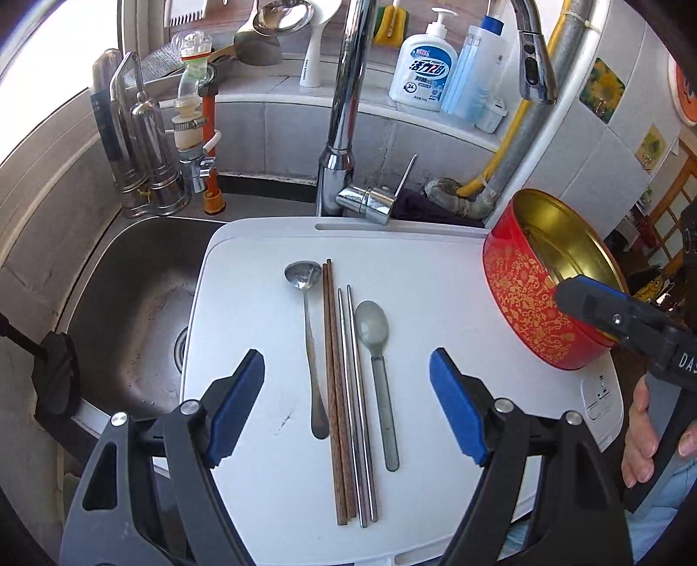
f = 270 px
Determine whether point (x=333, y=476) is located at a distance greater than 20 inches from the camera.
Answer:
Nope.
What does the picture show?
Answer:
Two spoons and some chopsticks lie on a white board over a kitchen sink, with a red container to the right and a gripper's blue-padded jaws in the foreground.
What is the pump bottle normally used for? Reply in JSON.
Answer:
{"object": "pump bottle", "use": "dispensing liquid soap"}
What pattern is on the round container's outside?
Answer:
It has an ornate gold floral pattern.
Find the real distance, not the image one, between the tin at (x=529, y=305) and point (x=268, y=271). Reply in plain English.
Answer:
From the tin at (x=529, y=305) to point (x=268, y=271) it is 11 inches.
